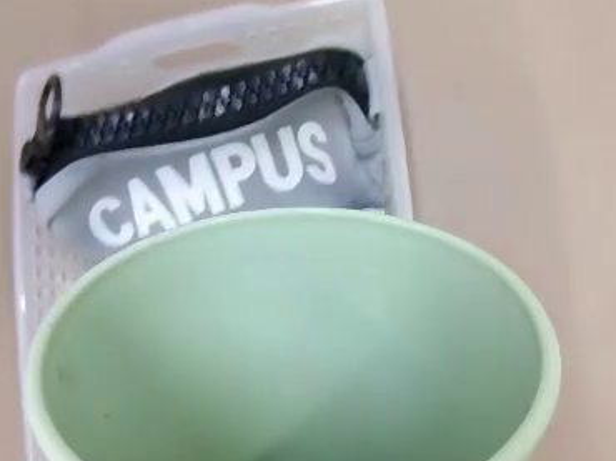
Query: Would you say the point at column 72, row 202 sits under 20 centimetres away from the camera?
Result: no
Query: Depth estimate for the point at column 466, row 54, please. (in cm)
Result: about 37.3 centimetres
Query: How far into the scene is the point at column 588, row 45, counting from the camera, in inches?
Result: about 14.2 inches
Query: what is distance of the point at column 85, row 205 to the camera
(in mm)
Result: about 317 millimetres
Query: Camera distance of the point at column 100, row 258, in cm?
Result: about 34.7 centimetres
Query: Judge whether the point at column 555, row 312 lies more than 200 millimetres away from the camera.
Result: yes
